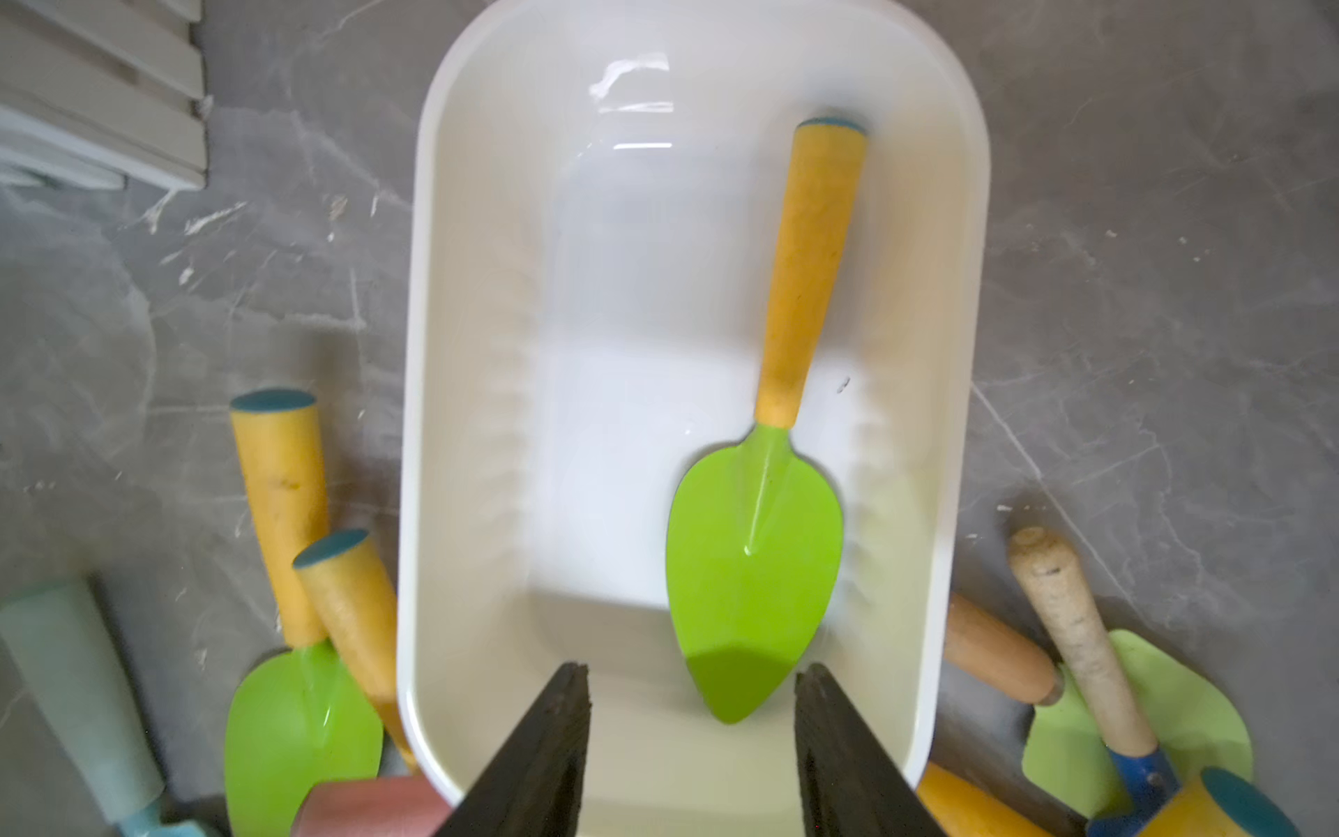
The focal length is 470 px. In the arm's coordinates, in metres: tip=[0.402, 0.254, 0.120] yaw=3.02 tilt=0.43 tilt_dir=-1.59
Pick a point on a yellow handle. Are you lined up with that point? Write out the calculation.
Yellow handle: pixel (810, 273)
Where the gripper would land: (691, 542)
Offset right in the picture ~ 0.042 m
Offset up in the picture ~ 0.097 m
Picture right, in the arm's axes = (cos(yaw), sin(yaw)) = (cos(3.02), sin(3.02)) = (-0.993, 0.121)
Picture up, in the arm's axes = (-sin(yaw), cos(yaw)) = (-0.121, -0.993)
Move = offset right * picture right + offset up * picture up = 0.042 * (-0.993, 0.121) + 0.097 * (-0.121, -0.993) = (-0.053, -0.091) m
Target = tip + move = (0.402, 0.254) + (-0.053, -0.091) = (0.349, 0.163) m
Distance to move = sqrt((-0.053)**2 + (-0.091)**2) = 0.105 m
Lined up (within 0.02 m)? 0.105 >= 0.02, so no
